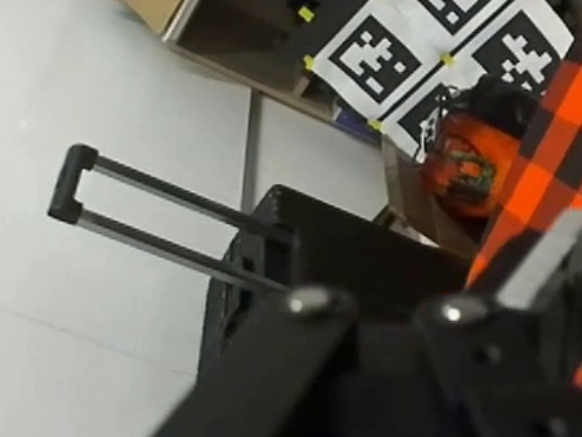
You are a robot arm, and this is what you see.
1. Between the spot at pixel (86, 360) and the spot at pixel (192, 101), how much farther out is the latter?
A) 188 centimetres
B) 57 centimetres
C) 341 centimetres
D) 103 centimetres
D
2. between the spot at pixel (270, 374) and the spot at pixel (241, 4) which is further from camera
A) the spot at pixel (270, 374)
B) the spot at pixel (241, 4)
B
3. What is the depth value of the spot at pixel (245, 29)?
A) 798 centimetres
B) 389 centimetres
B
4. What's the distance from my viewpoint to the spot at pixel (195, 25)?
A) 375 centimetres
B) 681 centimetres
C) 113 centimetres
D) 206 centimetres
A
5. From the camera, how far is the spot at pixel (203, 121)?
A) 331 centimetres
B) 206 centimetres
A
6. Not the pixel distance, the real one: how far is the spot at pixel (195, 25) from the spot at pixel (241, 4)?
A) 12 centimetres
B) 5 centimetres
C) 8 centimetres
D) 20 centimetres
D
